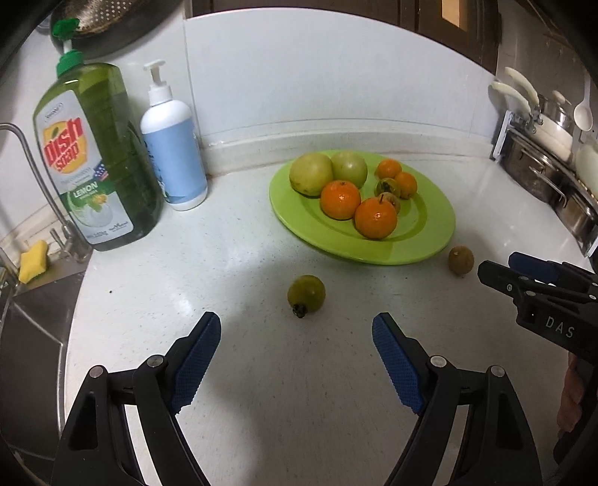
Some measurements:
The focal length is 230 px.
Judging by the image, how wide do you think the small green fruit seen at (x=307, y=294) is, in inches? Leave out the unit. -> 1.1
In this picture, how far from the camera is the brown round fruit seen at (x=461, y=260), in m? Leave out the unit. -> 0.179
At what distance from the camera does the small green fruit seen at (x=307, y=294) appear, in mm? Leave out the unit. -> 156
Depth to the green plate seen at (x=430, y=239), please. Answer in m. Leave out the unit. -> 0.202
